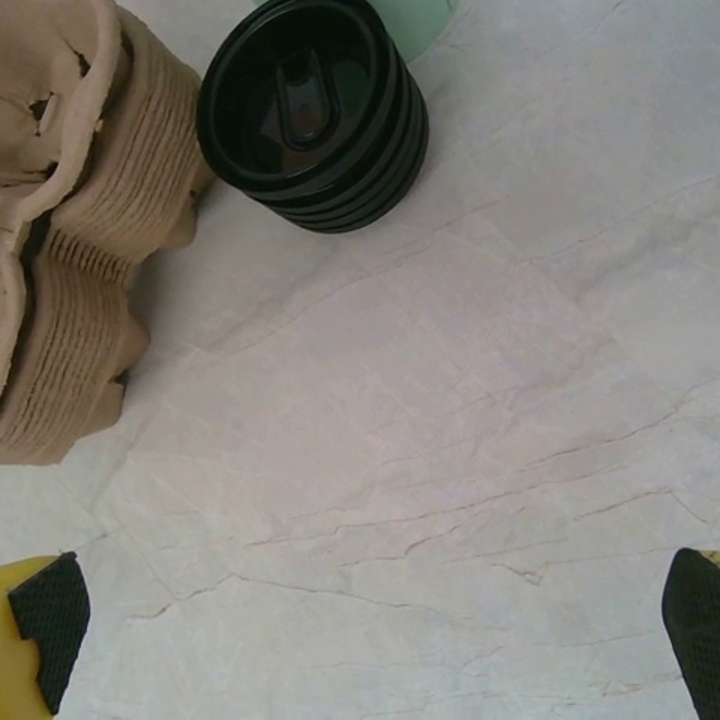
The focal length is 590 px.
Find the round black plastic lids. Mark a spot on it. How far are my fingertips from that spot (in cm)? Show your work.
Where the fingertips would meet: at (374, 584), depth ~ 9.3 cm
Round black plastic lids: at (314, 113), depth ~ 25.1 cm
Forward = object depth - fingertip depth = 25.1 - 9.3 = 15.8 cm
Right of the fingertips ~ -2.3 cm
Down from the fingertips ~ -14.1 cm
Straight-line distance = sqrt(forward**2 + right**2 + down**2) = sqrt(15.8**2 + (-2.3)**2 + (-14.1)**2) = 21.3 cm
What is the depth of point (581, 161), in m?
0.26
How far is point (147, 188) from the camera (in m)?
0.26
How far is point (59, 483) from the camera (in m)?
0.34
